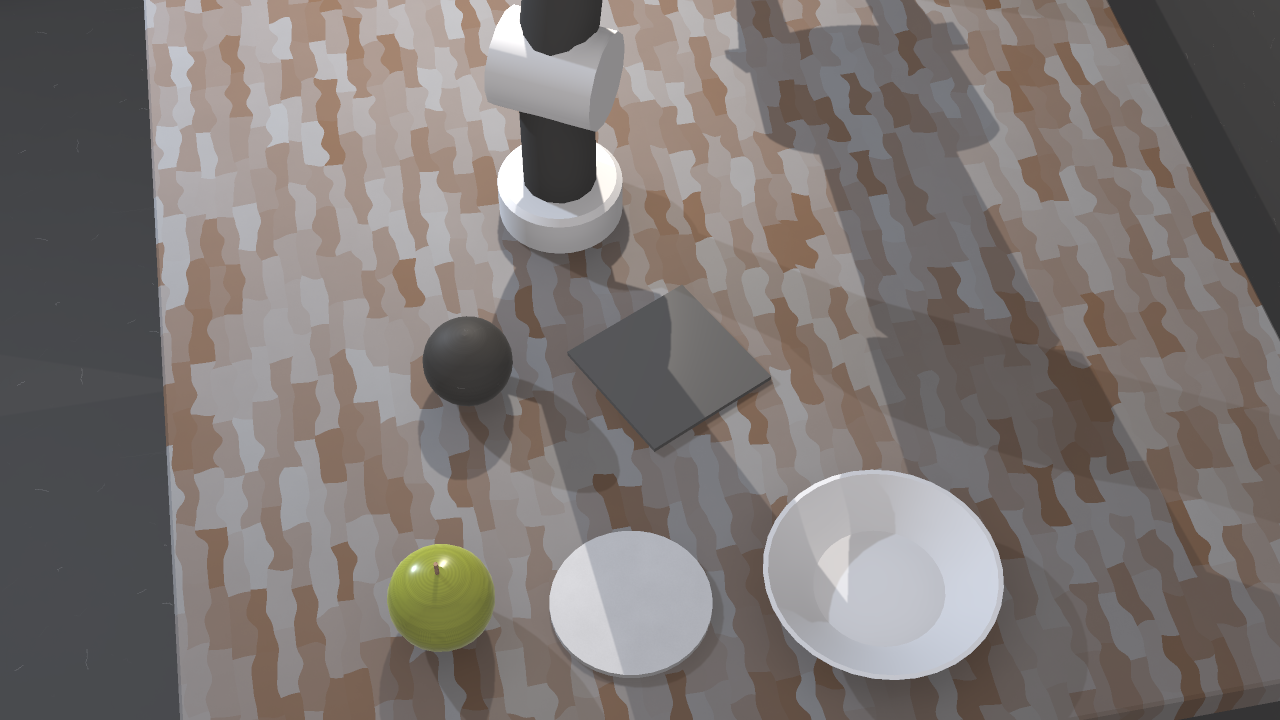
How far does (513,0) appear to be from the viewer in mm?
1380

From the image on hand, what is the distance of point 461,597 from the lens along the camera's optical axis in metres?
1.01

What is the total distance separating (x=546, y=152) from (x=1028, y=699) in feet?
1.49

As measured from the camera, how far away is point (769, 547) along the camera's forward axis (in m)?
1.07

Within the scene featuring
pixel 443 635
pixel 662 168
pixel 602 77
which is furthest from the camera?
pixel 662 168

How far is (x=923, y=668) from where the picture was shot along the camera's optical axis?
1024 millimetres

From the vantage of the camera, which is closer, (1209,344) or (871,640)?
(871,640)

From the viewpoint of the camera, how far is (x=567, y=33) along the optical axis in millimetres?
1105

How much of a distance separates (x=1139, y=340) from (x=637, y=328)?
331 mm

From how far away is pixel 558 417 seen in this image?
1151 millimetres

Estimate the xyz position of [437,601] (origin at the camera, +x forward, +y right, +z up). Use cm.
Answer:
(101.2, -11.3, -13.5)

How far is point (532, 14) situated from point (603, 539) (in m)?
0.32

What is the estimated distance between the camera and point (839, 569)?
1.08 meters

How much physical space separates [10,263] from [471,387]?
47.54 inches

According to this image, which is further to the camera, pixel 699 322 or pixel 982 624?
pixel 699 322

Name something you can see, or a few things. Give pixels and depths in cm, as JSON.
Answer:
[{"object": "tile", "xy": [668, 367], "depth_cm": 117.1}, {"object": "plate", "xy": [883, 574], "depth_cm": 108.0}]

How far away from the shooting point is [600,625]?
3.474ft

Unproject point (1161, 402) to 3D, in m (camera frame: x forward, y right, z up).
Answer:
(1.161, 0.335, -0.027)
